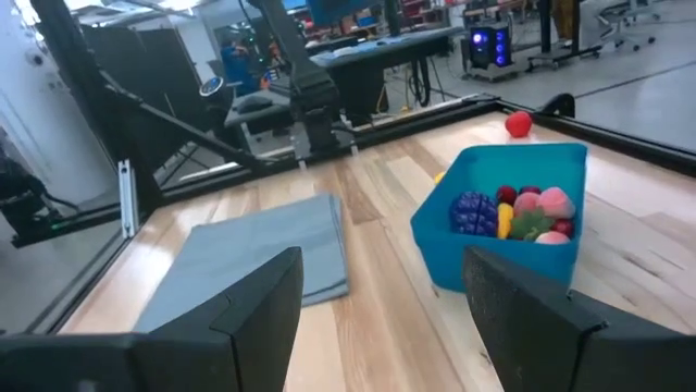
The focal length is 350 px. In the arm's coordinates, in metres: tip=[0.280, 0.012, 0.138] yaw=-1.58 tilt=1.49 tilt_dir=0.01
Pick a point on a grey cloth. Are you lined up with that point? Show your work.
Grey cloth: at (231, 246)
Going straight down, the gripper lands: below the picture
Gap right in the picture ≈ -0.209 m
Gap up in the picture ≈ 0.311 m
Picture right, in the arm's axes = (cos(yaw), sin(yaw)) = (cos(-1.58), sin(-1.58)) = (-0.009, -1.000)
Picture up, in the arm's axes = (-sin(yaw), cos(yaw)) = (1.000, -0.009)
Move = gap right * picture right + gap up * picture up = -0.209 * (-0.009, -1.000) + 0.311 * (1.000, -0.009) = (0.313, 0.206) m
Target = tip + move = (0.280, 0.012) + (0.313, 0.206) = (0.593, 0.218) m
Distance to move = sqrt(0.313^2 + 0.206^2) = 0.375 m
Lined up (within 0.02 m)? 0.375 >= 0.02, so no
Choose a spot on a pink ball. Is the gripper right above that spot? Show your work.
Pink ball: at (525, 201)
Going straight down, the gripper lands: below the picture
Gap right in the picture ≈ 0.145 m
Gap up in the picture ≈ 0.227 m
Picture right, in the arm's axes = (cos(yaw), sin(yaw)) = (cos(-1.58), sin(-1.58)) = (-0.009, -1.000)
Picture up, in the arm's axes = (-sin(yaw), cos(yaw)) = (1.000, -0.009)
Move = gap right * picture right + gap up * picture up = 0.145 * (-0.009, -1.000) + 0.227 * (1.000, -0.009) = (0.226, -0.147) m
Target = tip + move = (0.280, 0.012) + (0.226, -0.147) = (0.506, -0.135) m
Distance to move = sqrt(0.226^2 + (-0.147)^2) = 0.270 m
Lined up (within 0.02 m)? 0.270 >= 0.02, so no
